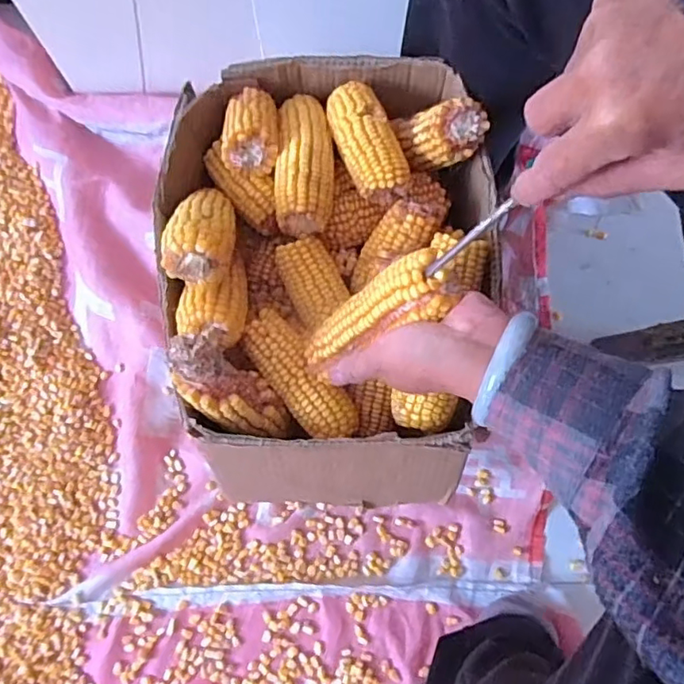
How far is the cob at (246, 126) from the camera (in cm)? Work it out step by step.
Edges: (249, 87), (249, 173)
True size ≈ 7.3 cm
Size in pixels = 173 - 87 = 86 px
Focal length ≈ 570 px
Depth = focal length * true size / size in pixels = 570 * 7.3 / 86 = 48.4 cm
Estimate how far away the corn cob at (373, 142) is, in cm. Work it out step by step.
Edges: (339, 85), (391, 202)
True size ≈ 10.9 cm
Size in pixels = sqrt((391 - 339)^2 + (202 - 85)^2) = 128 px
Depth = focal length * true size / size in pixels = 570 * 10.9 / 128 = 48.5 cm
